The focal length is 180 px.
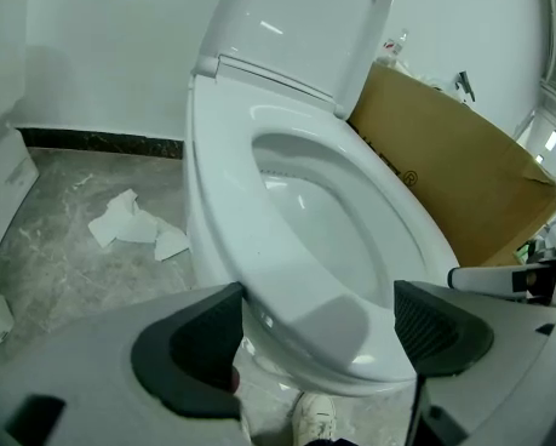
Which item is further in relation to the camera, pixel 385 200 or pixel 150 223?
pixel 150 223

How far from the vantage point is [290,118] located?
298mm

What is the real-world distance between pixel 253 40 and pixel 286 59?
8.3 cm

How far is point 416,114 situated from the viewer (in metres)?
0.274

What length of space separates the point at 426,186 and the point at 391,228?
12.2cm

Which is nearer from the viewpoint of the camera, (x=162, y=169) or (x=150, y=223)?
(x=150, y=223)

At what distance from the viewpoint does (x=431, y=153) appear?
0.850ft

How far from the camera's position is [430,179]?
26.8 cm

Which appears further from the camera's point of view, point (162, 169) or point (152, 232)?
point (162, 169)

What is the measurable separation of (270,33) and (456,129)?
0.416 metres

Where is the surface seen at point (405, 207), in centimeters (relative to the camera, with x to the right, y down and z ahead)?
(20.8, -2.0, 25.6)

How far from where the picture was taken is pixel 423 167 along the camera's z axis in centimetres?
27.8

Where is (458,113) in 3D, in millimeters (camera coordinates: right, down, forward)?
(327, -197, 198)

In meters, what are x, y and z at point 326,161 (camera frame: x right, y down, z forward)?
(0.101, -0.130, 0.365)

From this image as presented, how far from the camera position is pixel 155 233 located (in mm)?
513

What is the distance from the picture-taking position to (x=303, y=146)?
0.334 meters

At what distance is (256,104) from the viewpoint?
0.266 m

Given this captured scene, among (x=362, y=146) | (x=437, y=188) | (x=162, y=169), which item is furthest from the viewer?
(x=162, y=169)

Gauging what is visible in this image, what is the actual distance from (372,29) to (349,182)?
1.344ft

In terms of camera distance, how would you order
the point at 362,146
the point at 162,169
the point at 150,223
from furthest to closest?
1. the point at 162,169
2. the point at 150,223
3. the point at 362,146

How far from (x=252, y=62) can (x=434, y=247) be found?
1.465 feet

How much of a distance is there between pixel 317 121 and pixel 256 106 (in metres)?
0.140

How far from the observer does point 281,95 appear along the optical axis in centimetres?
33.1
